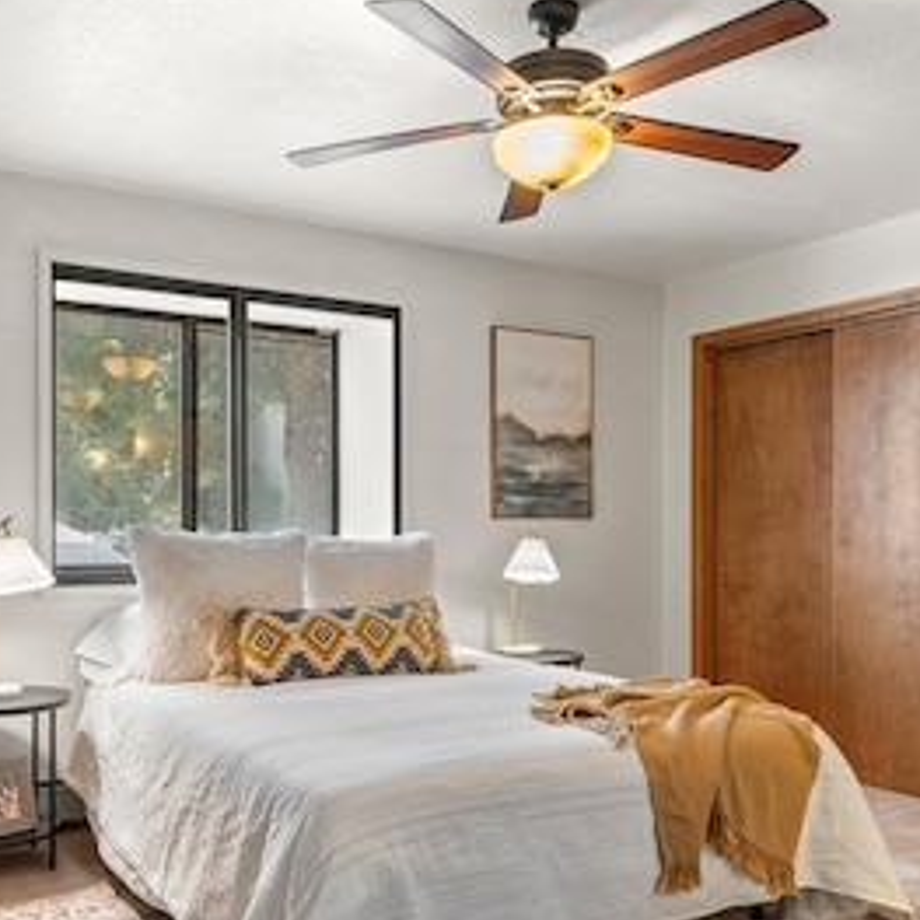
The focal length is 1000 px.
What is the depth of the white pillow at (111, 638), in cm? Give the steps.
Opposite edges: (107, 611), (107, 684)
Physical span ≈ 26.6 cm
Span in the image = 684 − 611 = 73 px
Distance from the camera = focal length × physical span ÷ span in the image = 1000 × 26.6 ÷ 73 = 364.4 cm
